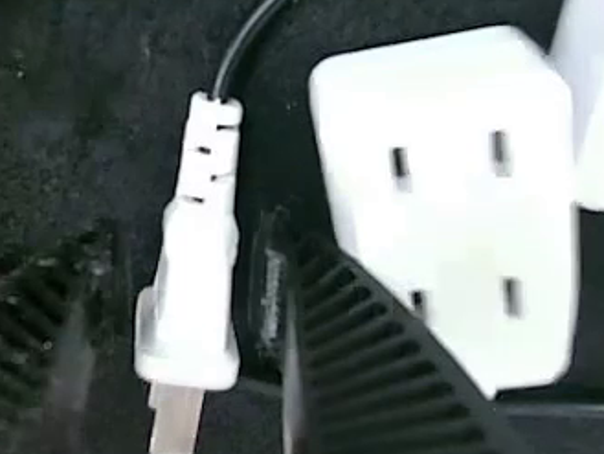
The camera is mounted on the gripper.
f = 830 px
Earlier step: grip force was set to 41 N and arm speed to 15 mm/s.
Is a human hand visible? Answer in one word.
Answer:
No
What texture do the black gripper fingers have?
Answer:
Parallel ridges
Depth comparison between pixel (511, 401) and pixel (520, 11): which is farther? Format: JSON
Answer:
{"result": "pixel (511, 401)"}
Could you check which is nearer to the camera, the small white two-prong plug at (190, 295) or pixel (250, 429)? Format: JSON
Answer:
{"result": "small white two-prong plug at (190, 295)"}
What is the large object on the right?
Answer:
White power outlet block
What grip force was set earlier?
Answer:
41 N
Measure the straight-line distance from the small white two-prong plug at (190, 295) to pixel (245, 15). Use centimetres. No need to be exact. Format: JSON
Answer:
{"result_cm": 4}
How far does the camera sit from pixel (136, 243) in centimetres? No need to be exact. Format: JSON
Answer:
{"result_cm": 13}
